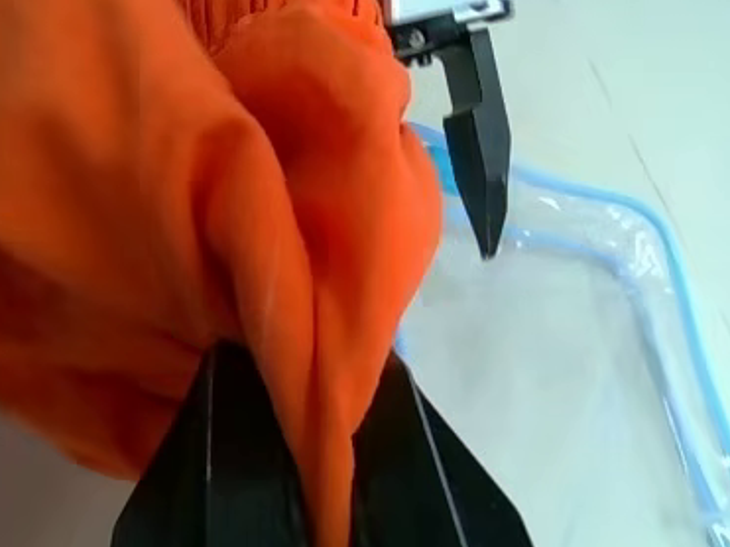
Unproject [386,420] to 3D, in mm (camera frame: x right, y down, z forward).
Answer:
(2, 13, 67)

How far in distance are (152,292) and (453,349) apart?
259 mm

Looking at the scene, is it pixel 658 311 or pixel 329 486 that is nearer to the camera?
pixel 329 486

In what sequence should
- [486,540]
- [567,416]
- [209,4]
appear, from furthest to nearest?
1. [567,416]
2. [209,4]
3. [486,540]

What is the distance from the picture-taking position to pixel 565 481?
1.035 ft

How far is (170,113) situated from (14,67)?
0.085 ft

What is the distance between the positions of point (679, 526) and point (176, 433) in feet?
1.002

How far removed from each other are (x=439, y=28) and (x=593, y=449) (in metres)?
0.202

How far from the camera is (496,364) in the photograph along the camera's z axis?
1.101 ft

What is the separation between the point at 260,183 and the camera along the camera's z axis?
0.230 feet

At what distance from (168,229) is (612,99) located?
45.3 cm

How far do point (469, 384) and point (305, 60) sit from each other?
10.22 inches

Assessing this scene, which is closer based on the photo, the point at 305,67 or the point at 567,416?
the point at 305,67

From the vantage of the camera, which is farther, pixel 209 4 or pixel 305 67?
pixel 209 4

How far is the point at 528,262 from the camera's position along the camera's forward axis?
37.3 cm

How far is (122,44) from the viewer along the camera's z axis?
80 mm

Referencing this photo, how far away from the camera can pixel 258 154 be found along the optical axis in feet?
0.236

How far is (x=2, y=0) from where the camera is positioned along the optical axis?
0.300ft

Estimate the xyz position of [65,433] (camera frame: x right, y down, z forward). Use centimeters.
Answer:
(-4.7, 2.5, 11.7)

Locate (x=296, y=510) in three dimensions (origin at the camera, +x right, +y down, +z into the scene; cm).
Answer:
(-0.5, 1.8, 6.0)

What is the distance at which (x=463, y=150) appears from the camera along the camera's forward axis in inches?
9.74

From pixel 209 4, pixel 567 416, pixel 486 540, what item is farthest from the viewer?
pixel 567 416

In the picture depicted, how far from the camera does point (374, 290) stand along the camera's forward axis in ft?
0.233
